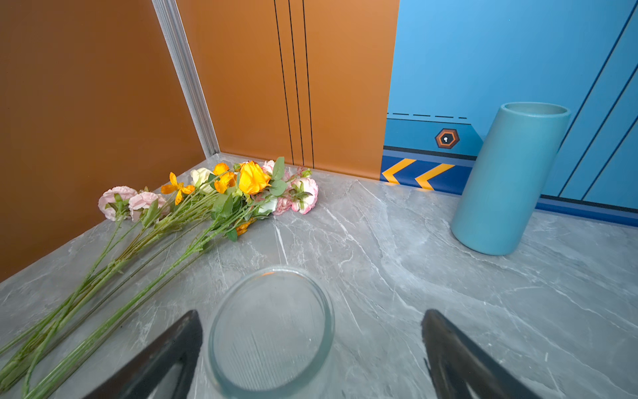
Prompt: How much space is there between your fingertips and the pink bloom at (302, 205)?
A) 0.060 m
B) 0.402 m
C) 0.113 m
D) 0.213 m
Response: B)

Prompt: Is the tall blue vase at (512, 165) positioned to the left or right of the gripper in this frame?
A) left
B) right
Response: B)

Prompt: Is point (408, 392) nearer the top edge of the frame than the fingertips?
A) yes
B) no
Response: B)

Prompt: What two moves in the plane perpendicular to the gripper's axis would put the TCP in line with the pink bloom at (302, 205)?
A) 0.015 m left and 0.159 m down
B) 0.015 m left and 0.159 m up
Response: A)

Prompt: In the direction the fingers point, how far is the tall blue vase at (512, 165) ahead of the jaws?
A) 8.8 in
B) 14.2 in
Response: A)

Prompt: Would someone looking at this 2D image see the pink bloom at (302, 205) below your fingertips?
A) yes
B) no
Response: B)

